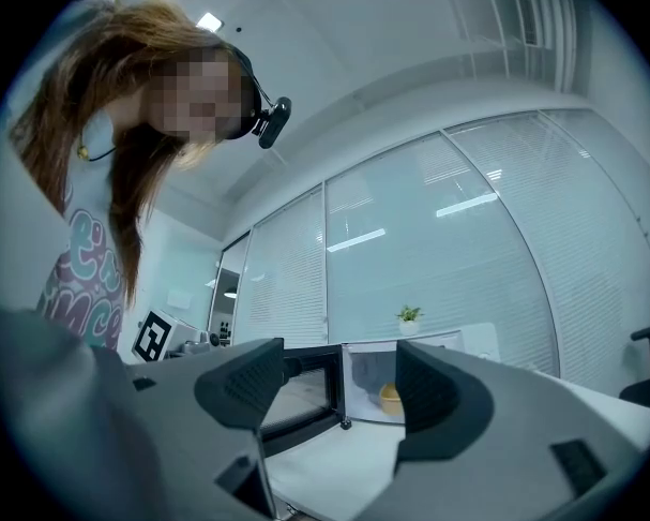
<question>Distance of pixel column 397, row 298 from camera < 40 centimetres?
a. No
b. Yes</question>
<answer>a.</answer>
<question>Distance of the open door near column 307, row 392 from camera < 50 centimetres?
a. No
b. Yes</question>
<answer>b.</answer>
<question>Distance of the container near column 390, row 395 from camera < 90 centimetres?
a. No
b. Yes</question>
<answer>b.</answer>
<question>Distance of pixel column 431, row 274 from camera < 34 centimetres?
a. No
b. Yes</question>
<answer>a.</answer>
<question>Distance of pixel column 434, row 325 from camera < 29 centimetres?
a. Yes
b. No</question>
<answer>b.</answer>
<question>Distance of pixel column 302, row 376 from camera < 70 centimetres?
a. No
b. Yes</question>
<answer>b.</answer>
